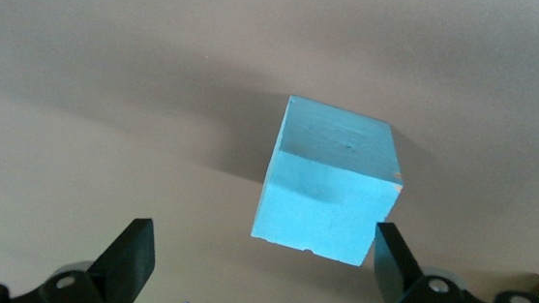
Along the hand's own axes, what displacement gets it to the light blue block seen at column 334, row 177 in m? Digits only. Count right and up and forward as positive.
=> 0.032, 0.024, 0.014
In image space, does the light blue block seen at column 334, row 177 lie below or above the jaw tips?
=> above
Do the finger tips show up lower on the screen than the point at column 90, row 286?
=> no
